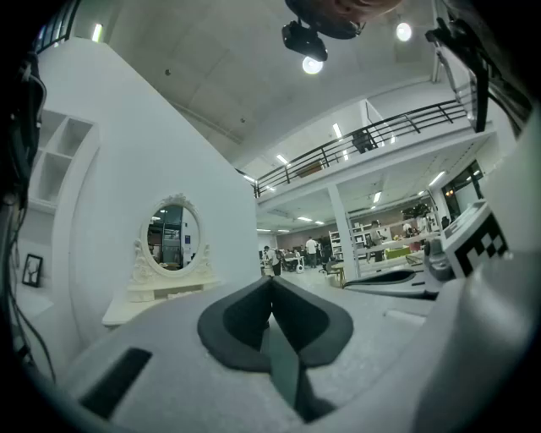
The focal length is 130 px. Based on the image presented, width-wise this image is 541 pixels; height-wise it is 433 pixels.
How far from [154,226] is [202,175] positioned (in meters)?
0.71

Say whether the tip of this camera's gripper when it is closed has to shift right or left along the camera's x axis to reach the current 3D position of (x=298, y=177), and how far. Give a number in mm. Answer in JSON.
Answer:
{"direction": "right", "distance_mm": 852}

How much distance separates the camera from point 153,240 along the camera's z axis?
0.79 m

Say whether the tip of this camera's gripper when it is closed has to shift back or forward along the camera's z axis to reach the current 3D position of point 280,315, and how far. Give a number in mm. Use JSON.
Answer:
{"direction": "back", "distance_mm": 21}

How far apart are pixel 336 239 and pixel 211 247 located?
580.7 cm

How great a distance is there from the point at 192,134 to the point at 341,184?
3.21 m

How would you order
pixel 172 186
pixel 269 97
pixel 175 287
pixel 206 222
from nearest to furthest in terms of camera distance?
pixel 175 287 < pixel 172 186 < pixel 206 222 < pixel 269 97

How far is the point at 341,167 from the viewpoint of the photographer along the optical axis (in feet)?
9.11

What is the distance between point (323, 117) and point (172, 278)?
536.4cm

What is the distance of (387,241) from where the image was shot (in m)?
2.83

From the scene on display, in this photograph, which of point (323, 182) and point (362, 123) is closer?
point (323, 182)

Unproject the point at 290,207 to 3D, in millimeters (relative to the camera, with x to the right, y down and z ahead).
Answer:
(711, -250, 4581)

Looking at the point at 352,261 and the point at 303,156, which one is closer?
the point at 352,261

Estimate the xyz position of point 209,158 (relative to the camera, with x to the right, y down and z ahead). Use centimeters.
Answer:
(-74.5, -67.9, 138.9)

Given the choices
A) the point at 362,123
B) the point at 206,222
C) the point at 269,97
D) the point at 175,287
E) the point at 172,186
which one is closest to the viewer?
the point at 175,287

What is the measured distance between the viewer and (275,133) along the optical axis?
430.9 cm

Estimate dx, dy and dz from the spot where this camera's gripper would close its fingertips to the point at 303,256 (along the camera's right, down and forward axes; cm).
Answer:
(153.9, 192.0, 558.7)

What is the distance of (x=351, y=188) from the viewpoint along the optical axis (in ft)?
10.51

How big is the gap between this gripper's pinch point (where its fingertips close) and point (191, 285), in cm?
106.0

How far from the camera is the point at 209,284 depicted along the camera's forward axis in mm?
923

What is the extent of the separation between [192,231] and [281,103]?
4.87 metres

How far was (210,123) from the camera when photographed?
12.723 ft

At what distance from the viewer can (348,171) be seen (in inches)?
106.47

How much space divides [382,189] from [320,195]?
2.16 m

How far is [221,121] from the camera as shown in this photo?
13.048ft

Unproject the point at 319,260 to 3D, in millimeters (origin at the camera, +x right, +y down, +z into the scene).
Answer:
(2230, 2145, 5493)
